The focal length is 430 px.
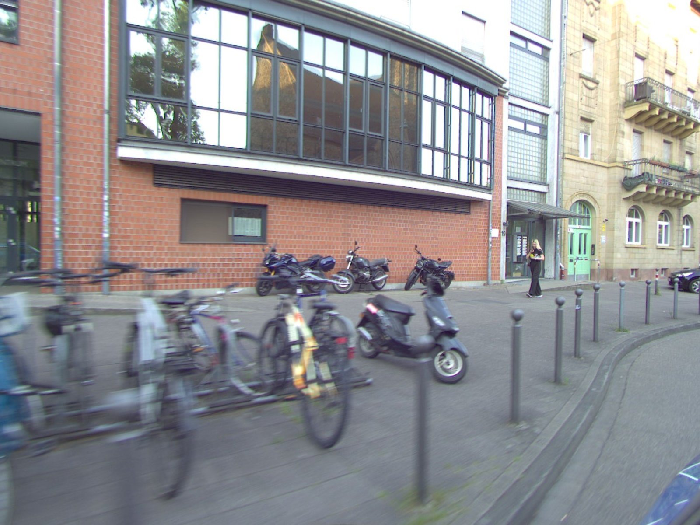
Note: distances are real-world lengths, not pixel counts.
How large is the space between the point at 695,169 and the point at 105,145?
1056 inches

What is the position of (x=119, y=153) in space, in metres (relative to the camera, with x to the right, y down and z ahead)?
(-5.03, -2.29, 9.38)

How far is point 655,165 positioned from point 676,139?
3033mm

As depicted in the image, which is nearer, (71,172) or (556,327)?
(556,327)

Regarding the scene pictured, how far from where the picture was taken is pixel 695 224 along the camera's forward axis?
87.7ft

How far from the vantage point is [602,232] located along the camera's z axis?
814 inches

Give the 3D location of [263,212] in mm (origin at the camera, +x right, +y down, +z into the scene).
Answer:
(-2352, -1305, 11686)

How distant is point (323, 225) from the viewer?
41.2 feet

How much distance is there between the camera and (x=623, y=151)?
20.7m

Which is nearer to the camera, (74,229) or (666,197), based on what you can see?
(74,229)

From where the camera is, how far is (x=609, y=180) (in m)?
20.9

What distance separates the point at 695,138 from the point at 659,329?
23.8m

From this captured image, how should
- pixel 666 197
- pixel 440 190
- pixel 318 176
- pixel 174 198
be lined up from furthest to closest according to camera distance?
1. pixel 666 197
2. pixel 440 190
3. pixel 318 176
4. pixel 174 198

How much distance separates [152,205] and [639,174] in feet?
69.3

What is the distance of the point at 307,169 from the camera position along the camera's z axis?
11216 mm

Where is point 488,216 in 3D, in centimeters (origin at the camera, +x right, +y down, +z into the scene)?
(522, -166, 1636)

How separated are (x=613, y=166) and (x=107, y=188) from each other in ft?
70.2

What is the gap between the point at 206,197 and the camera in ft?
35.3

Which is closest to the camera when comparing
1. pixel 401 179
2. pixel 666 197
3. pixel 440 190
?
pixel 401 179

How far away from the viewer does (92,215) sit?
30.9 feet

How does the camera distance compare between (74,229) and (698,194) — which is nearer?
(74,229)

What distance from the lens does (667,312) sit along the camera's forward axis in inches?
427

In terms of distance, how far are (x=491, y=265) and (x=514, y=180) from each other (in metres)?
3.75
